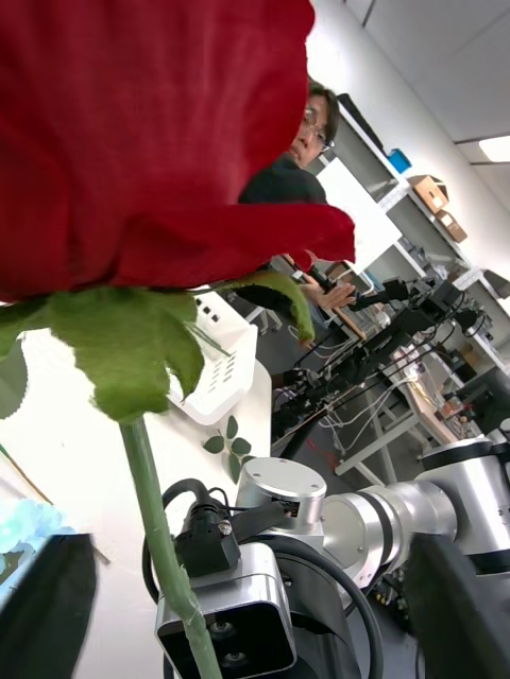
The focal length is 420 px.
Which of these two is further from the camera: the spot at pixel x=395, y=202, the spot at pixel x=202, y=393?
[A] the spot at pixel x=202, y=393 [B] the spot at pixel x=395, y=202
B
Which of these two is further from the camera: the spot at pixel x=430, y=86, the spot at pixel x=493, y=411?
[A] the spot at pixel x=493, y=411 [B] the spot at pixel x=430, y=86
B
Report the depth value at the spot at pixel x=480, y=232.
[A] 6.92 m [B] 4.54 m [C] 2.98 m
B
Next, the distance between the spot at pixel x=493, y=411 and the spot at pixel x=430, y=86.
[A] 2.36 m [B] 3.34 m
B
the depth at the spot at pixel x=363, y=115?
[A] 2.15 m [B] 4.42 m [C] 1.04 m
B
